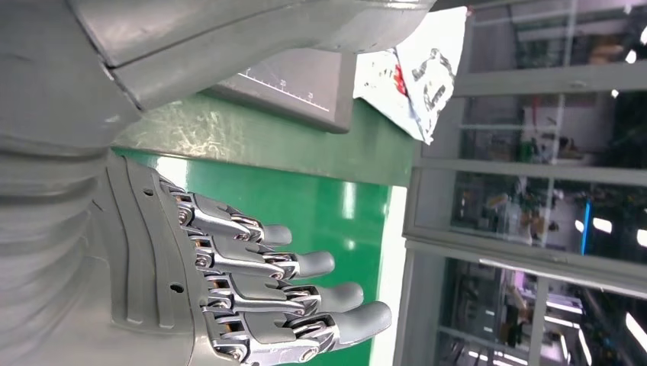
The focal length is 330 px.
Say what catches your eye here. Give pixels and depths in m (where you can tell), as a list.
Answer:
- white parcel [416, 72]: 0.508 m
- machine plate [305, 85]
- belt [294, 149]

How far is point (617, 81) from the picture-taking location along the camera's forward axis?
1.841 meters

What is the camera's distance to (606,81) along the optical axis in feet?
6.125

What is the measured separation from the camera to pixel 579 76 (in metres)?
1.940
